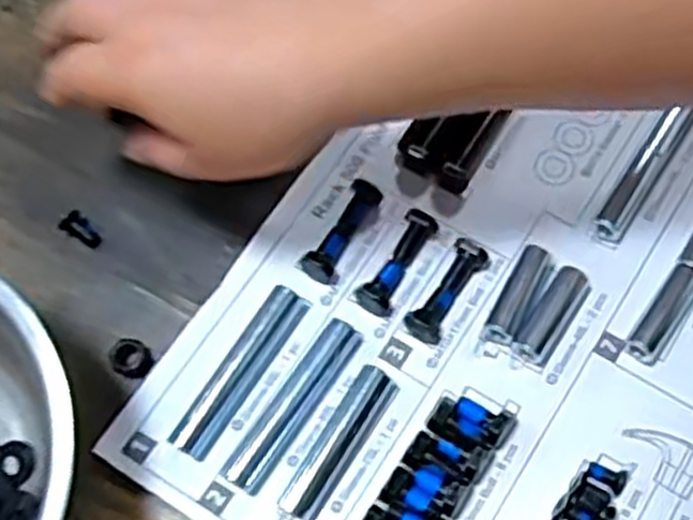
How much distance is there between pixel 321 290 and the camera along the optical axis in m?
0.411

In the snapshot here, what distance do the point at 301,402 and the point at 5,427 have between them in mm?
132

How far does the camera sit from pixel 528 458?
0.371 m

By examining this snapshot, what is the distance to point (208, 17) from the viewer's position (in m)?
0.336

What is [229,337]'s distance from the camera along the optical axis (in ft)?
1.321

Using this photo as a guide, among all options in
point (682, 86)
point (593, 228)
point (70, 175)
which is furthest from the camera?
point (70, 175)

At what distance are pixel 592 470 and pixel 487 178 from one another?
6.11 inches

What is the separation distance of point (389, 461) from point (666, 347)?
0.142 m

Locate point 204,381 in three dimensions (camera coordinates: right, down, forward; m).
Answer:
(-0.065, 0.056, 0.394)

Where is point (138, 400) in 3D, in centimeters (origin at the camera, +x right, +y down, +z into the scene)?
(-9.5, 6.6, 39.8)

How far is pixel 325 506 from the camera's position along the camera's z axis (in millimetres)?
371

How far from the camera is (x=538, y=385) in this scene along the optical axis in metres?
0.386

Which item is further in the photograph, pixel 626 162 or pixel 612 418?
pixel 626 162

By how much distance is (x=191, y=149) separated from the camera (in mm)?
352

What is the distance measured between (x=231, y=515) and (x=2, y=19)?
307 millimetres

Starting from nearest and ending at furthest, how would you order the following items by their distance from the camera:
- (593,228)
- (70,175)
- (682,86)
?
(682,86), (593,228), (70,175)

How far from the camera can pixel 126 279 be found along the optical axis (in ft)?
1.402

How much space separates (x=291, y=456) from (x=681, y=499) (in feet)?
0.578

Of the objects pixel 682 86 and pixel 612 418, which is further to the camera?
pixel 612 418

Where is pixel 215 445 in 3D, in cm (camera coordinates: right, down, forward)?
(-5.8, 8.4, 38.4)

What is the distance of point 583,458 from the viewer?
369 millimetres

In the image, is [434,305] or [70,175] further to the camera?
[70,175]

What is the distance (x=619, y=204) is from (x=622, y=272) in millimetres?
39
